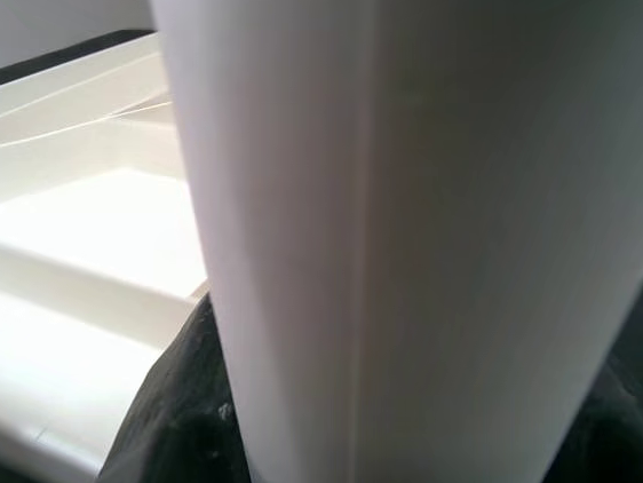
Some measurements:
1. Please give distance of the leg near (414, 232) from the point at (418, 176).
About 0.7 centimetres apart.
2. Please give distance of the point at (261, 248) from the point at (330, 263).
About 0.9 centimetres apart.
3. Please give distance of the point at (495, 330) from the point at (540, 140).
About 2.4 centimetres apart.
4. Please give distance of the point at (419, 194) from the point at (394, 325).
About 1.8 centimetres apart.
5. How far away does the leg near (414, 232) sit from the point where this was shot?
5.0 centimetres.
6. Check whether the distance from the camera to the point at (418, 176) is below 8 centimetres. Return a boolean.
True
